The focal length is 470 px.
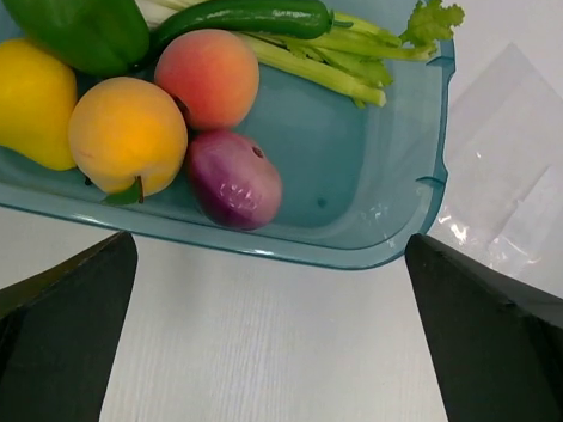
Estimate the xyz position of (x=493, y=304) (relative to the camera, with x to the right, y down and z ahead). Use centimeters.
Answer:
(4.3, 1.9, 9.4)

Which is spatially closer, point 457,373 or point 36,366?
point 36,366

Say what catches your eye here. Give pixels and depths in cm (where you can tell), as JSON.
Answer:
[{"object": "teal tray", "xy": [398, 243]}, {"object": "green pepper", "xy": [75, 4], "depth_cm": 27.4}, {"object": "yellow pear", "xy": [19, 99], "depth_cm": 28.9}, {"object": "purple onion", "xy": [237, 179], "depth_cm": 31.0}, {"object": "dark green chilli", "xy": [243, 16], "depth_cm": 34.6}, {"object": "orange fruit", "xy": [127, 135], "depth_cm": 28.6}]

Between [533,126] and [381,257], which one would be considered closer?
[381,257]

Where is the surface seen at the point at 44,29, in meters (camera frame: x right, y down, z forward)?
(-0.146, -0.112, 0.279)

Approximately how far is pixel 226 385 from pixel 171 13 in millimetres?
287

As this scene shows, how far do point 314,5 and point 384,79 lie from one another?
95mm

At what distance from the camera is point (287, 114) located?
40.6cm

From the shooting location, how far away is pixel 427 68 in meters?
0.365

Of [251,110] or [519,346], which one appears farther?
[251,110]

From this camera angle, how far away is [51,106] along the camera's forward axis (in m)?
0.300

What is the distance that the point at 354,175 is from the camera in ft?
1.356

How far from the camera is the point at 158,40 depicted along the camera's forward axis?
341 millimetres

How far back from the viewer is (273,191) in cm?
32.6

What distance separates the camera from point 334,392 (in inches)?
14.96

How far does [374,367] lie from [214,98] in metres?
0.252

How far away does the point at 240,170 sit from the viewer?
1.027 ft

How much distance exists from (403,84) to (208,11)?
0.172 metres
